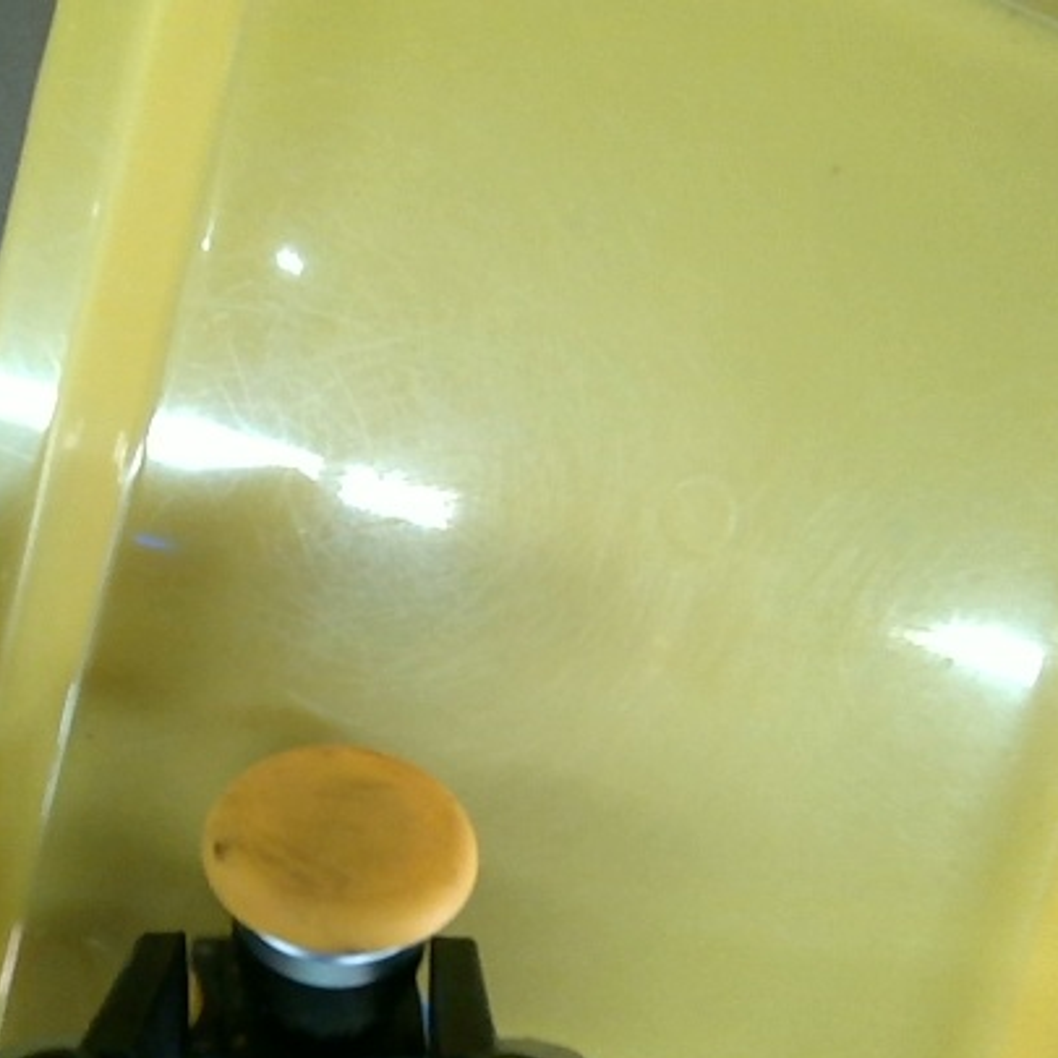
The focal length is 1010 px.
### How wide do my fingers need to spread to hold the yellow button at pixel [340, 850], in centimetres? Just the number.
3.9

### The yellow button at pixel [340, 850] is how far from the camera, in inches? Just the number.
5.7

